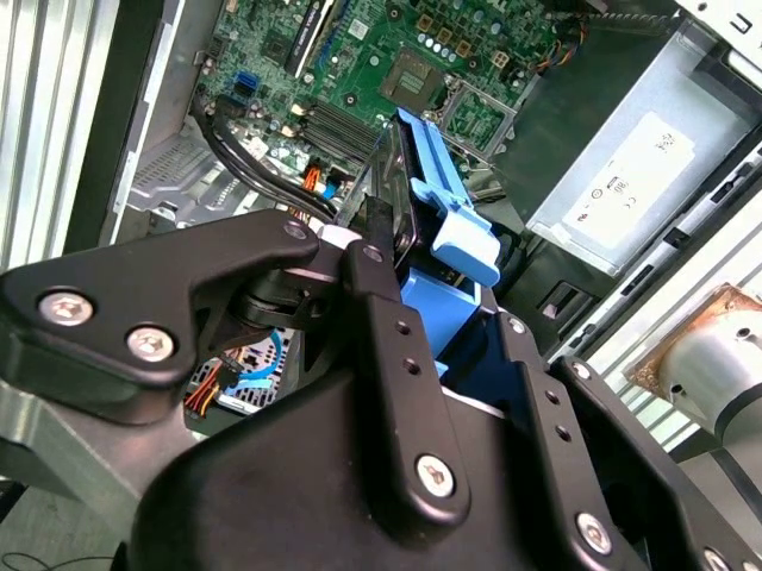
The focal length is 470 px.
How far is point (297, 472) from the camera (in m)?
0.062
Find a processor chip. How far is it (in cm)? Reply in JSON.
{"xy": [411, 83], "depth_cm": 39.3}
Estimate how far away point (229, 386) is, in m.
0.311
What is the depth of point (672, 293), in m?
0.514
